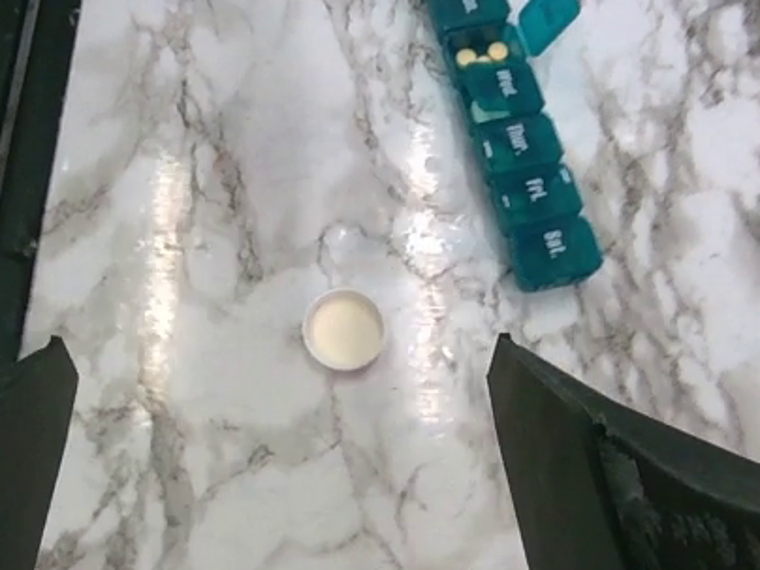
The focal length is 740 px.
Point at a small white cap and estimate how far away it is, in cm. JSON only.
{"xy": [343, 324], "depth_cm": 36.3}
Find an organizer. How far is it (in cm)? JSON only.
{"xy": [488, 51], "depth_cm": 38.4}
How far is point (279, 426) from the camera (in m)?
0.35
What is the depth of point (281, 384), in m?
0.36
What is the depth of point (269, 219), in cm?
38.3
